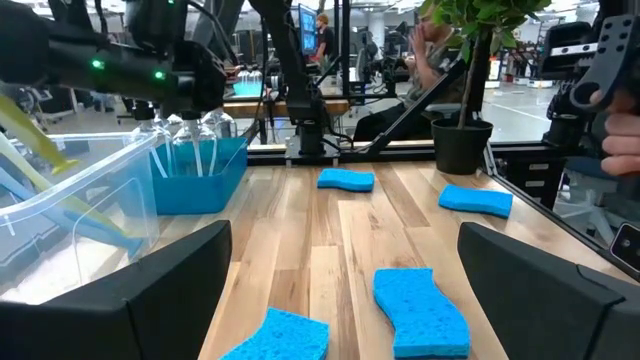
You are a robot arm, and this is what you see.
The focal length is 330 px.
Prompt: Distance and direction, both horizontal and vertical, from the gripper's aim to the blue sponge at pixel [430, 324]?
a: 9 cm to the left, 16 cm down b: 9 cm to the right, 16 cm down c: 9 cm to the right, 16 cm up d: 9 cm to the left, 16 cm up
Response: b

Prompt: How far is the blue sponge at pixel [430, 324] beyond where the jaws currently end, along the gripper axis?
a: 23 cm b: 13 cm
Response: b

